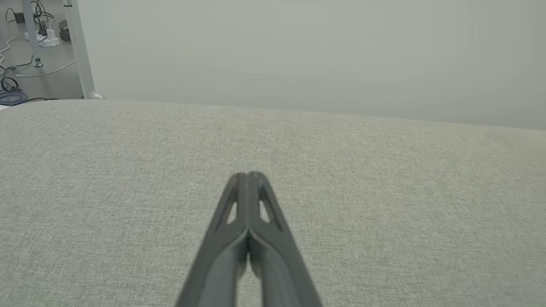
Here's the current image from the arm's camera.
Find the depth of point [6, 60].
[A] 34 inches
[B] 138 inches
[C] 86 inches
[D] 54 inches
Answer:
D
Find the depth of point [493, 265].
[A] 6 inches
[B] 18 inches
[C] 10 inches
Answer:
C
Find the depth of point [168, 234].
[A] 9 inches
[B] 5 inches
[C] 16 inches
Answer:
A
Find the depth of point [385, 262].
[A] 10 inches
[B] 15 inches
Answer:
A
Find the depth of point [48, 297].
[A] 2 inches
[B] 1 inch
[C] 3 inches
[D] 7 inches
Answer:
D
